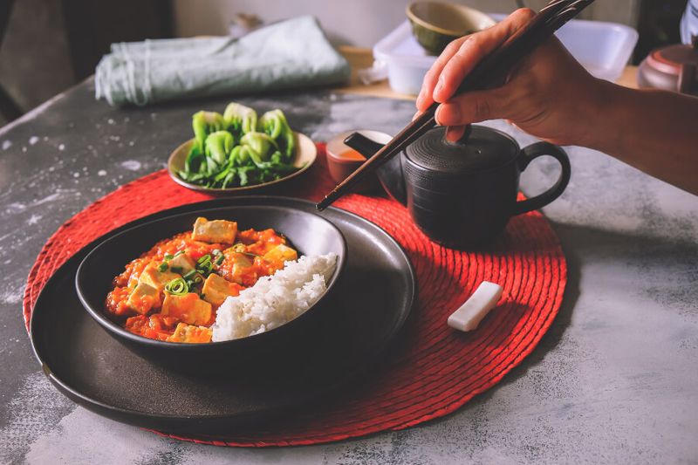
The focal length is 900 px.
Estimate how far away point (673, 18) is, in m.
1.120
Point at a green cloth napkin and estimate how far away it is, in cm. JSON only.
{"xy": [220, 64], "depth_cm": 106.8}
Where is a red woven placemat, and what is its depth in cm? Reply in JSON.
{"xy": [425, 341], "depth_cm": 60.2}
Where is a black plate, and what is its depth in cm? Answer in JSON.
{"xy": [237, 391], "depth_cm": 55.9}
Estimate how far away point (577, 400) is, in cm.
56.2
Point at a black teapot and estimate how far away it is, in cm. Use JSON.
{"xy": [463, 182], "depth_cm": 64.2}
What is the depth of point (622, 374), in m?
0.576
